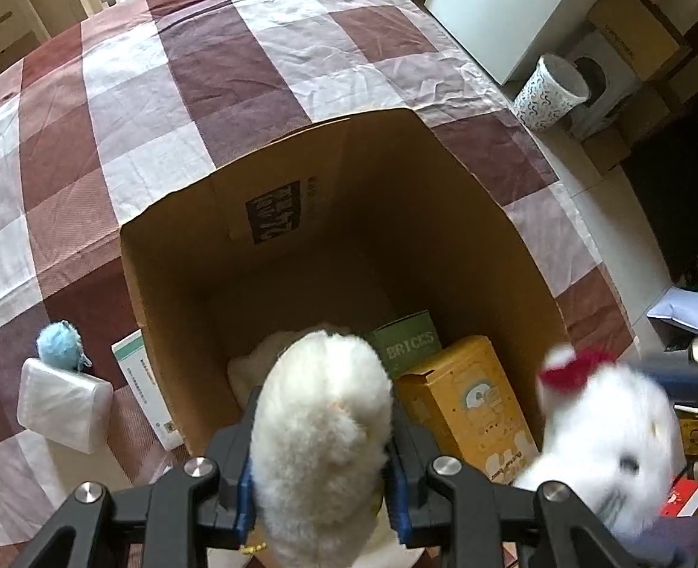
Is the open cardboard box @ column 272, row 259 further away from the camera than the cream plush toy @ column 320, row 440?
Answer: yes
How far does the camera sit from the checked counter @ column 212, row 48 (cm)? No need to be exact. Say it as you would aloud.
Answer: thirty-five centimetres
Camera-to-surface at column 563, row 176 range (cm)? No need to be exact. Say it as you would aloud.
Answer: one hundred thirty centimetres
Assess if the surface at column 559, row 260 is at a larger distance from the camera than the surface at column 410, row 300.
Answer: yes
Checking: how far is the surface at column 244, row 120 from my camera right now (cm)? No need to be exact. Say it as you would aloud.
Answer: thirty-three centimetres
How far does the camera sit from the surface at column 189, row 555 (cm)? No need to be exact. Say it as you would aloud.
Answer: five centimetres
how far away is the surface at column 442, row 294 from the camera in this shot
(in cm) No need to be exact. Say it as you would aloud.
Answer: twenty-three centimetres
